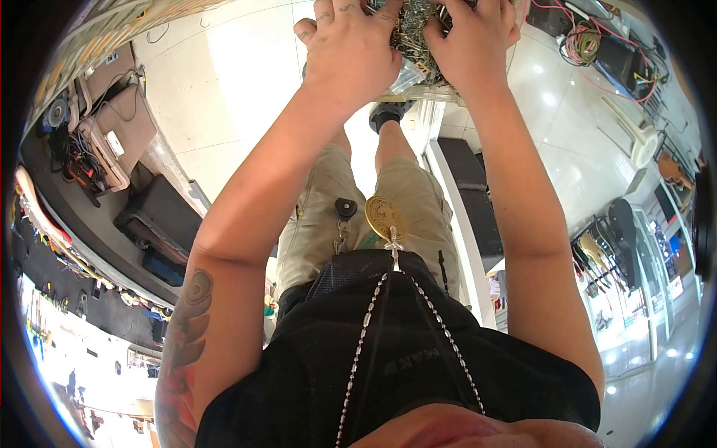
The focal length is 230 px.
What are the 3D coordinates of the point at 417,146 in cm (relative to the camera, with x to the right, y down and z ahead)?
(26.2, -36.4, 103.0)

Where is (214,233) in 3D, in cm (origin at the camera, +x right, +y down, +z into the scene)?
(-16.6, 1.2, 21.9)

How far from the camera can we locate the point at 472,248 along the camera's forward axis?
0.67 m

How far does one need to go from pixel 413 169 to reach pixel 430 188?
0.240 ft

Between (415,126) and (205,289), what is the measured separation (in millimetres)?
1020

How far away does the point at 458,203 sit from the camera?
77.5 cm

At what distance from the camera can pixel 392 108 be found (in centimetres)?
83.1

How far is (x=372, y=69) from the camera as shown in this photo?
194mm

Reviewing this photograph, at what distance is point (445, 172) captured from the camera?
0.87 metres

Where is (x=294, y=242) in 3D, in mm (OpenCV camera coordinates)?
(-137, 40, 448)

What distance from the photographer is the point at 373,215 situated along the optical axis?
7.17 inches

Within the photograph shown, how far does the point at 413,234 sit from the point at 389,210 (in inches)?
11.39

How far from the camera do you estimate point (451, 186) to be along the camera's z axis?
32.14 inches

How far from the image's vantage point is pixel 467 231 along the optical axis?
69.5 cm

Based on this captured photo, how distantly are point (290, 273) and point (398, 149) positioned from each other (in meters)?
0.52

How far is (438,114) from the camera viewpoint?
0.89 metres
